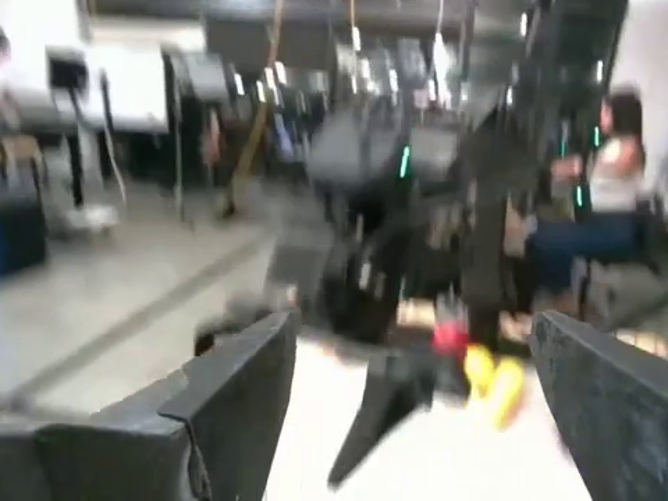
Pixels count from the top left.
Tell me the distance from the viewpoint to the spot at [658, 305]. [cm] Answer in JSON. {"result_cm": 65.3}
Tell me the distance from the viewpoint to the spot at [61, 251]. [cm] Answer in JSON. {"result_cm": 369.4}
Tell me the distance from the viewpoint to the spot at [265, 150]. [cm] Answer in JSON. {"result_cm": 480.7}
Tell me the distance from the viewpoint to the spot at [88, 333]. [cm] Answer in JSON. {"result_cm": 248.8}
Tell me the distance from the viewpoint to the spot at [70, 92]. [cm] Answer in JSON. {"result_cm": 369.3}
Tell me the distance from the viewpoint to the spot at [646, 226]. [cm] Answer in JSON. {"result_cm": 224.9}
